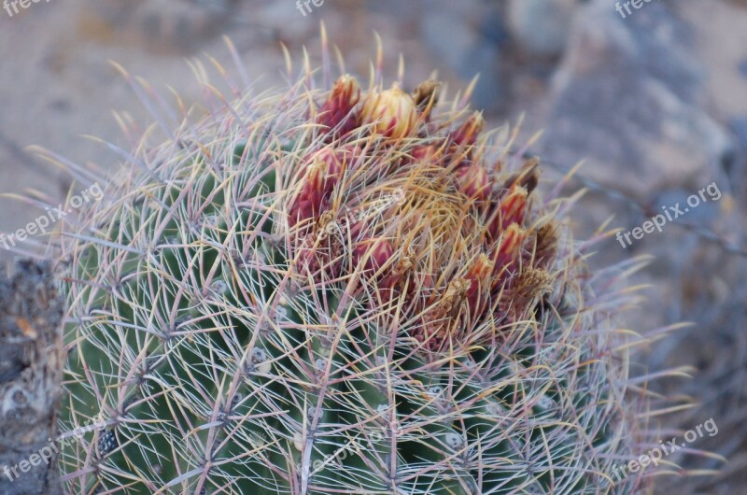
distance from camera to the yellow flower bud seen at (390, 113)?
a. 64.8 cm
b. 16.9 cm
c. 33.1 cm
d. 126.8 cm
a
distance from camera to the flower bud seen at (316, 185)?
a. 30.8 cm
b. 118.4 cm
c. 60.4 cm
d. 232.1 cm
c
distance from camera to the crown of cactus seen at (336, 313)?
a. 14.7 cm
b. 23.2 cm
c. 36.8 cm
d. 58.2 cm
d
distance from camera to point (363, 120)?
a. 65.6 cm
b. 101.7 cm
a
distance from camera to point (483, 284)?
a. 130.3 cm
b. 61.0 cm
b
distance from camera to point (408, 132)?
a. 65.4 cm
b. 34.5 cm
a
